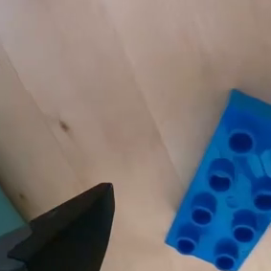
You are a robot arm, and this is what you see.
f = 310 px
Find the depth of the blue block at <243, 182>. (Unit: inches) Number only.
4.4
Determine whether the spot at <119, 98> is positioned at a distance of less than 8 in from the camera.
Yes.
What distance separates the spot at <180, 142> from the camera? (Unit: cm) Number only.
13.0
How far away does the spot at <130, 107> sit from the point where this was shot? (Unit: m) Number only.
0.131
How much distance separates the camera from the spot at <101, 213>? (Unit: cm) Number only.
9.5
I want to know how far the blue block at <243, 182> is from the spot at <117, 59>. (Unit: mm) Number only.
68
